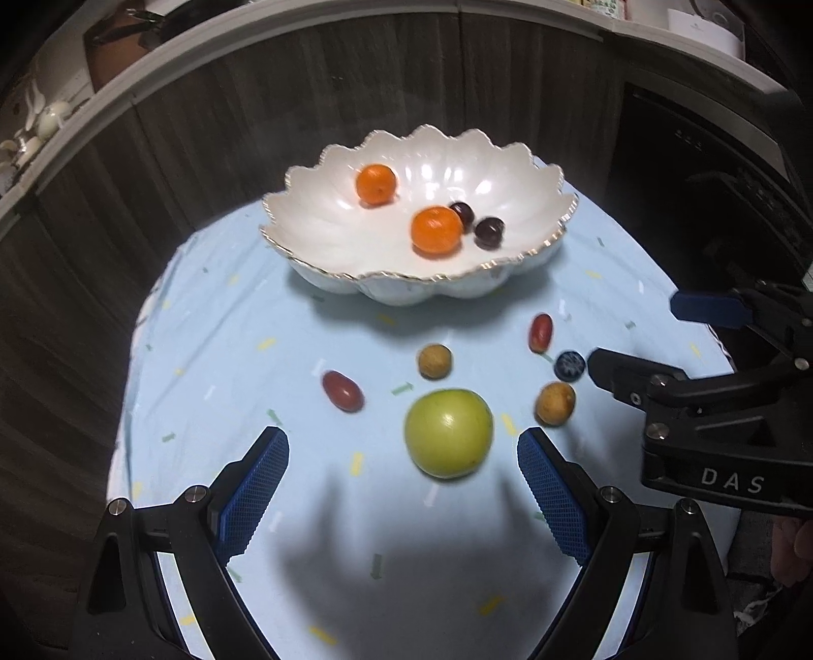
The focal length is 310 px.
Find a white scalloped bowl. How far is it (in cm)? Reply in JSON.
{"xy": [343, 246], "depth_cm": 29.6}
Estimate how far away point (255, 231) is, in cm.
34.8
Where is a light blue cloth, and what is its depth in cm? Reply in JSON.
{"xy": [235, 344], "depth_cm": 24.2}
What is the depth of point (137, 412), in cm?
20.6
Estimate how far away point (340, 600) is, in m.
0.128
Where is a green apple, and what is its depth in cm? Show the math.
Position in the image: (450, 425)
Edge pixels: (404, 433), (492, 433)
Span in the image = 492 - 404 = 88 px
Physical span ≈ 4.5 cm
Distance = focal length * physical span / span in the image = 310 * 4.5 / 88 = 15.9 cm
